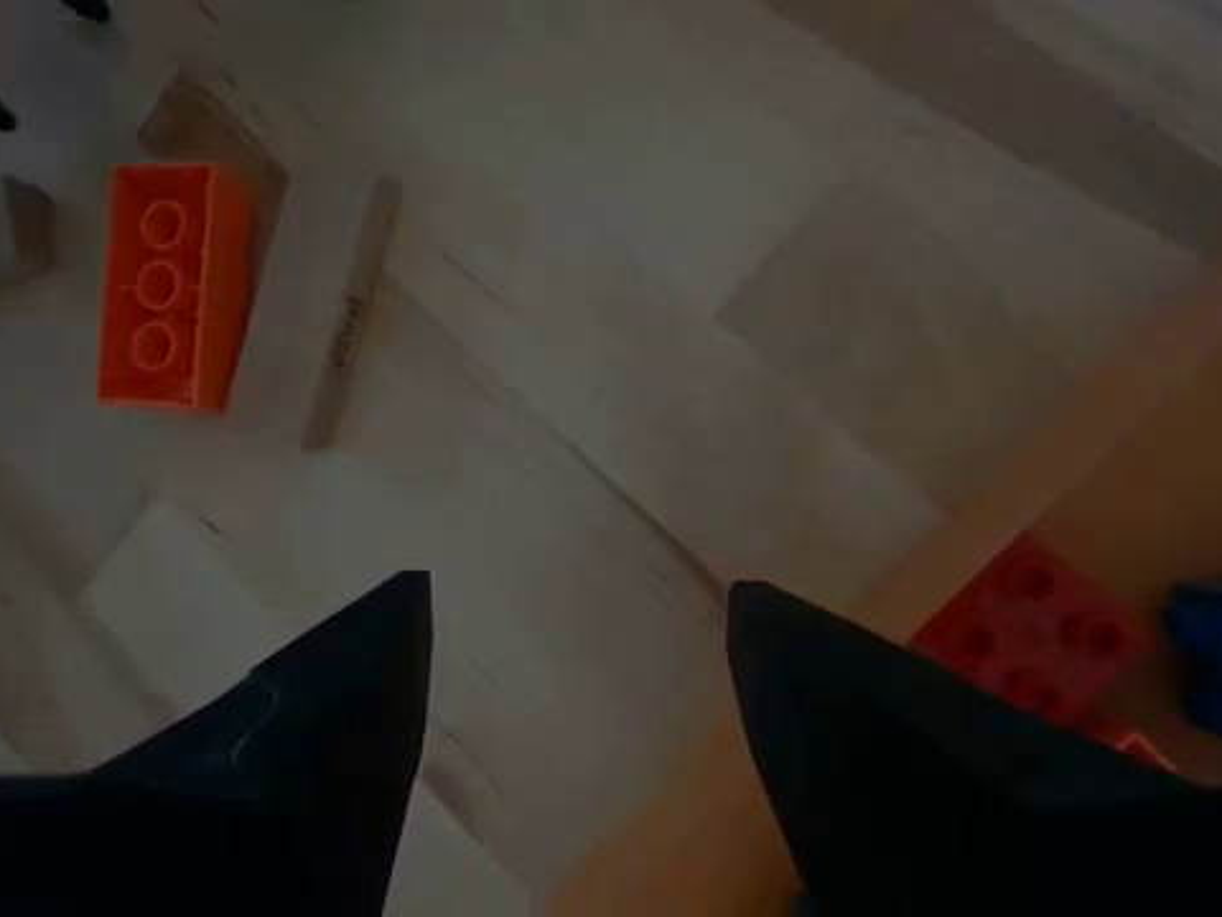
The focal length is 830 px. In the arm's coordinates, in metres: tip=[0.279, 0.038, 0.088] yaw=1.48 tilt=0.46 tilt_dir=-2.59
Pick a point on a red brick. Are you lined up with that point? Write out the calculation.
Red brick: at (1027, 625)
Going straight down, the gripper lands at: (667, 538)
Offset right in the picture ≈ 0.074 m
Offset up in the picture ≈ -0.013 m
Picture right, in the arm's axes = (cos(yaw), sin(yaw)) = (cos(1.48), sin(1.48)) = (0.091, 0.996)
Picture up, in the arm's axes = (-sin(yaw), cos(yaw)) = (-0.996, 0.091)
Move = offset right × picture right + offset up × picture up = 0.074 × (0.091, 0.996) + (-0.013) × (-0.996, 0.091) = (0.020, 0.073) m
Goal = tip + move = (0.279, 0.038) + (0.020, 0.073) = (0.299, 0.111) m
Distance to move = √(0.020² + 0.073²) = 0.076 m
Lined up (within 0.02 m)? 0.076 ≥ 0.02, so no
